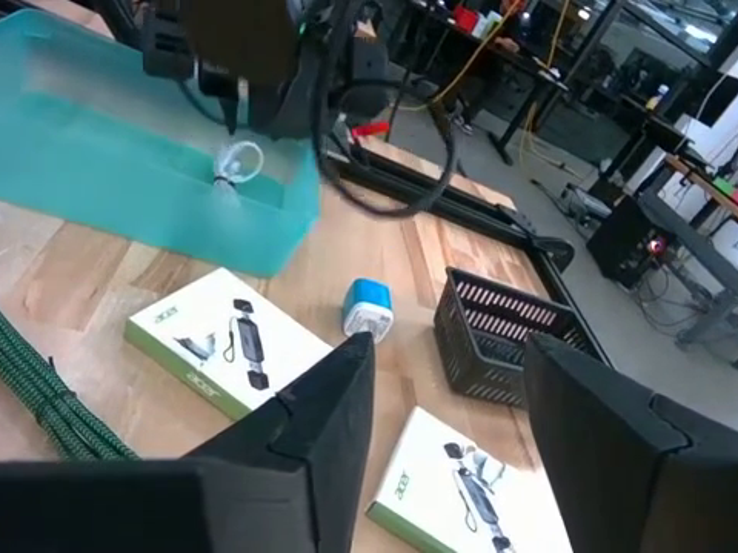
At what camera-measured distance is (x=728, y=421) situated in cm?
246.6

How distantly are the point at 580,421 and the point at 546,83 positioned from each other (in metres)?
4.789

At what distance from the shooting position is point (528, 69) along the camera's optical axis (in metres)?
4.004

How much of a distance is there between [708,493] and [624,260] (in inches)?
141.33

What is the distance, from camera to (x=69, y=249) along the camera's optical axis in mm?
341

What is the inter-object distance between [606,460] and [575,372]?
1.6 centimetres

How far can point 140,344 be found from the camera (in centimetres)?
30.2

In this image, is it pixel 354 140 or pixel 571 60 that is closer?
pixel 354 140

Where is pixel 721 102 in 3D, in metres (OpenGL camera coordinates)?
(2.488, 1.232, -3.308)

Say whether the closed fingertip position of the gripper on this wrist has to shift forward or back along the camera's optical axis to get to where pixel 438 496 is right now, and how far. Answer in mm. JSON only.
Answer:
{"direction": "forward", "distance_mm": 186}

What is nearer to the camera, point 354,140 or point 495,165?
point 354,140

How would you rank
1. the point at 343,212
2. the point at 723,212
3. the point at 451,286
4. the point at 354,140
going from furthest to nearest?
the point at 723,212, the point at 354,140, the point at 343,212, the point at 451,286

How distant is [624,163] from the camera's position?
4.102 meters

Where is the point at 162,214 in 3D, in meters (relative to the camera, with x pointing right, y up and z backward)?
(-0.144, 0.044, -0.365)

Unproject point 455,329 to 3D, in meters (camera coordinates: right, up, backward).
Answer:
(0.071, -0.043, -0.406)

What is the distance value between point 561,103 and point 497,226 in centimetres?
469.6

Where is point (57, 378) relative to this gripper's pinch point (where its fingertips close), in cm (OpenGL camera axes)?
(-16.9, -3.1, -14.5)

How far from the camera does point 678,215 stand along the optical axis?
3240mm

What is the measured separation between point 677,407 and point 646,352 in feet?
9.932

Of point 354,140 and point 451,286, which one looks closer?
point 451,286

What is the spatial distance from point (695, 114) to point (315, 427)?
13.920 ft

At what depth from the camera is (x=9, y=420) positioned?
0.806 ft

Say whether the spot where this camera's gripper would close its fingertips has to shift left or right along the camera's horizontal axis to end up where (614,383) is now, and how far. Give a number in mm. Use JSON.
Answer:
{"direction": "right", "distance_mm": 20}

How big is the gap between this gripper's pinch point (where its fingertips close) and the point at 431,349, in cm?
32.4

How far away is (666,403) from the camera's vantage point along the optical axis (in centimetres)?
7.2

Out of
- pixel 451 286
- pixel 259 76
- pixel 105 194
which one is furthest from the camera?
pixel 451 286

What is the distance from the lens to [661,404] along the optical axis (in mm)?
71
